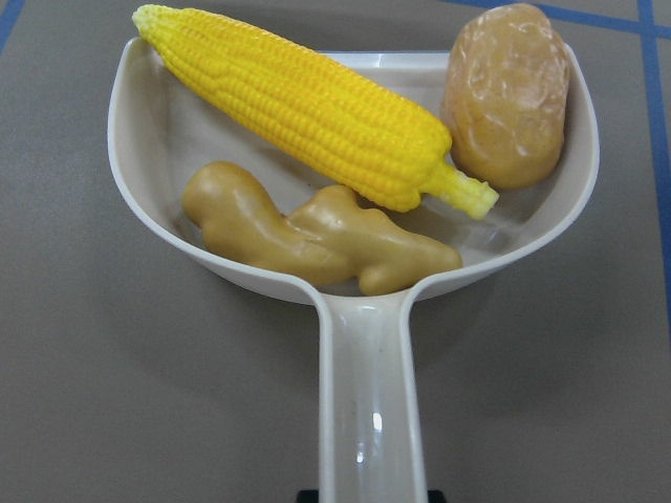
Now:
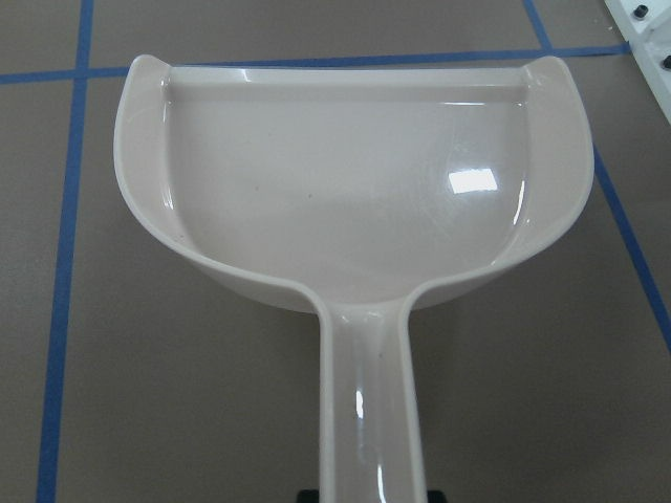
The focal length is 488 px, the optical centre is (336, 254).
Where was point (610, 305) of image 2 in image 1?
[620, 392]
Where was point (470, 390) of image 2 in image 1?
hidden
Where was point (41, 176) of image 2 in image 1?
out of view
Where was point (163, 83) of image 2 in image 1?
out of view
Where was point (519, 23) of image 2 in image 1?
out of view
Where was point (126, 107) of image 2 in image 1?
out of view
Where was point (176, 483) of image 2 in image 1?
out of view
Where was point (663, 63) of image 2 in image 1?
out of view
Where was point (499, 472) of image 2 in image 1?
out of view
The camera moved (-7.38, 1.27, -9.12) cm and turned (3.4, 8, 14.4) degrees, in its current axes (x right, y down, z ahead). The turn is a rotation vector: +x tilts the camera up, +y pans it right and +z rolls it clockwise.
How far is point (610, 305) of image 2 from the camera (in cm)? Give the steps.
Same point in image 1: (620, 392)
Lens distortion: small
With the camera's turn undone = (620, 392) rotated by (-3.4, -8, -14.4) degrees = (565, 349)
Disparity in x = 565 - 610 = -45 px
Pixels from centre = 565 - 336 = 229 px
Depth = (focal length · move right - pixels from centre · move ahead) / disparity = (488 · (-7.38) - 229 · (-9.12)) / (-45) = (-3601.44 - (-2088.48)) / (-45) = -1512.96 / (-45) = 33.6 cm
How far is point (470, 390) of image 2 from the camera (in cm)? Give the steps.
Same point in image 1: hidden, so can't triangulate
Depth ≈ 30.4 cm
